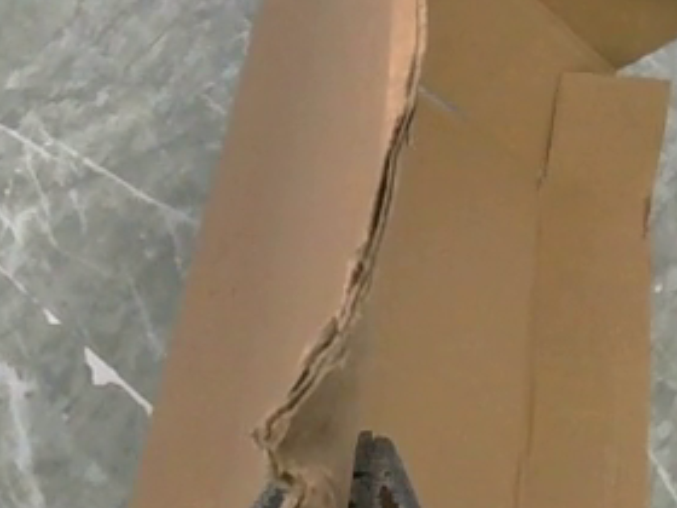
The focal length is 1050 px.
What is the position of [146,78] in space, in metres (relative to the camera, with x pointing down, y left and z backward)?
(-0.092, 0.101, -0.573)

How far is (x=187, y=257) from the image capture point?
521mm

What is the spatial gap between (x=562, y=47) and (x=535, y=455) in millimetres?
188

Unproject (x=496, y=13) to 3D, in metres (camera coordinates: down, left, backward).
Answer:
(-0.105, -0.071, -0.467)

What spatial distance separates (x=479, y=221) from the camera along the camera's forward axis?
460 mm

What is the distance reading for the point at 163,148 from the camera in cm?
55.1

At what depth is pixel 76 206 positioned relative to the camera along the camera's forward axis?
1.752 ft

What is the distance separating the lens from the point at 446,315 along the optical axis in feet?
1.42

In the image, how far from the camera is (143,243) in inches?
20.64

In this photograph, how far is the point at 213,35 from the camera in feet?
1.92

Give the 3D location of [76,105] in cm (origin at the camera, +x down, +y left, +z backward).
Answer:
(-7.7, 13.6, -56.3)

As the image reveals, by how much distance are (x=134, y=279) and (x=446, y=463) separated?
0.19 meters

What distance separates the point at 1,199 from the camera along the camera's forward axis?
0.54 m

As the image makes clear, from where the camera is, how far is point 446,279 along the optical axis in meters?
0.44
